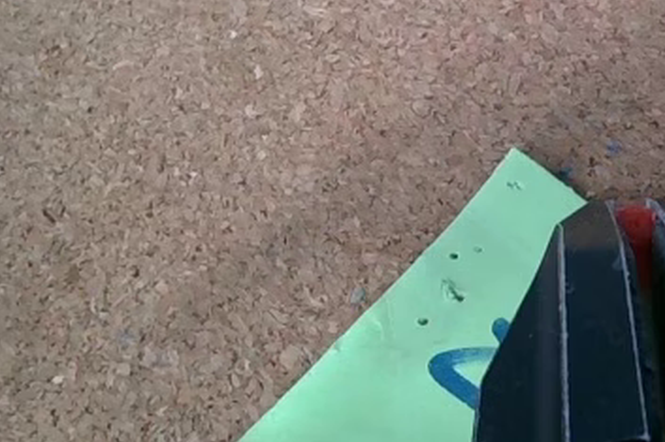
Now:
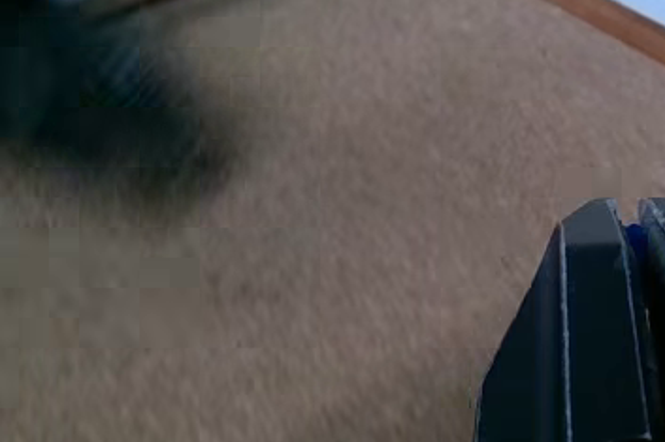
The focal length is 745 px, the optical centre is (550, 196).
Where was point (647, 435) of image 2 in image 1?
on the gripper
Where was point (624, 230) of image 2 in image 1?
on the gripper
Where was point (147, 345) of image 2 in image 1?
out of view
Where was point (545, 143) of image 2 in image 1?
out of view
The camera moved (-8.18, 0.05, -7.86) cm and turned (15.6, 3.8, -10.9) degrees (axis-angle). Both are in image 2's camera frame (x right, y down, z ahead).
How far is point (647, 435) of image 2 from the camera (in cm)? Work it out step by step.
Match in image 1: it moves with the camera, so can't triangulate
Depth ≈ 6.0 cm
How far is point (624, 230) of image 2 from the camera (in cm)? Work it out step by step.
Match in image 1: it moves with the camera, so can't triangulate
Depth ≈ 8.9 cm
